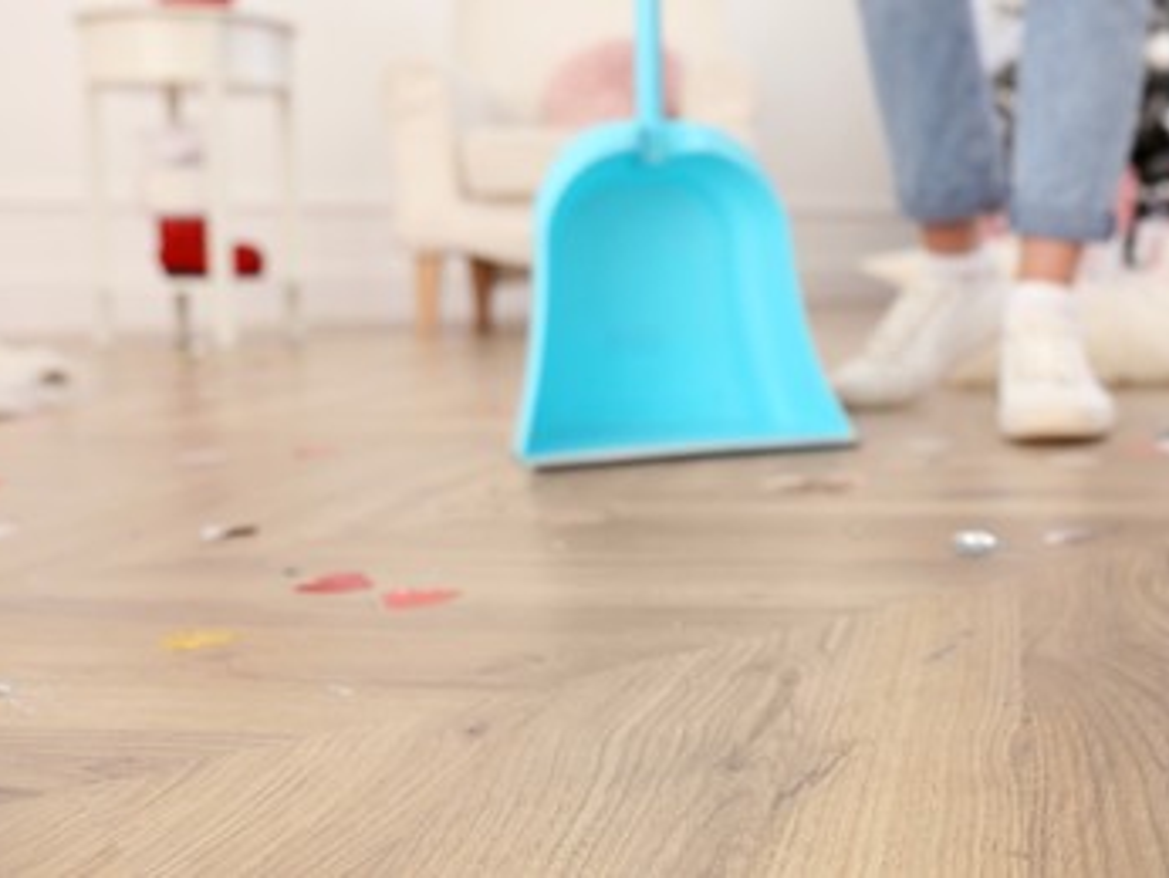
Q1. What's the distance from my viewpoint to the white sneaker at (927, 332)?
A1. 7.9 feet

